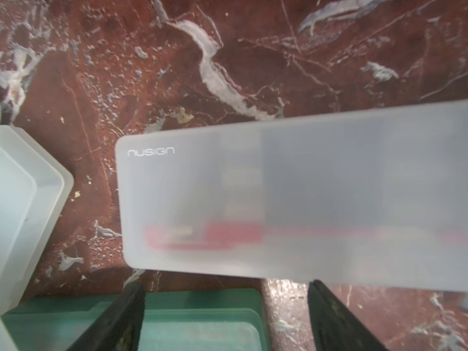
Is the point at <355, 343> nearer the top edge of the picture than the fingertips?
no

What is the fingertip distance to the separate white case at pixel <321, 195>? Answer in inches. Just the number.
2.3

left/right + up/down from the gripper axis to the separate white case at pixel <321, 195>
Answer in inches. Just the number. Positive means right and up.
1.8, 1.3

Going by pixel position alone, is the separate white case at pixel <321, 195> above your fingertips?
yes

